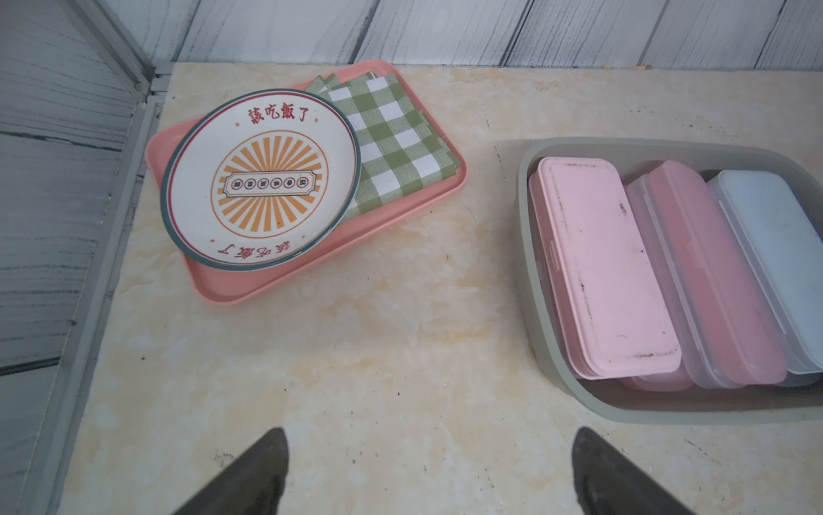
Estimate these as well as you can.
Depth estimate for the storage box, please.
24.0 cm.
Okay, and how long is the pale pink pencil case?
19.6 cm.
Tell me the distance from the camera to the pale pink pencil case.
25.4 cm.
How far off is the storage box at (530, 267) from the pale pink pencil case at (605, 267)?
7.4 cm.
